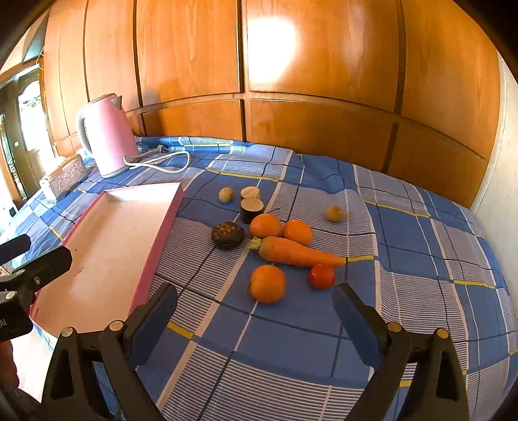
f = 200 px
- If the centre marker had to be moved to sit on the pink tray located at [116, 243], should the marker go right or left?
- Left
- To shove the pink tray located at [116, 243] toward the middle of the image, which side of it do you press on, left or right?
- Left
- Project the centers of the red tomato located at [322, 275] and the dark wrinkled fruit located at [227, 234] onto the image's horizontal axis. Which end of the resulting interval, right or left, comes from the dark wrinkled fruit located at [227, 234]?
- Left
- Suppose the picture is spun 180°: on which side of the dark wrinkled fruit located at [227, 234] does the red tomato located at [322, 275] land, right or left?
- Left
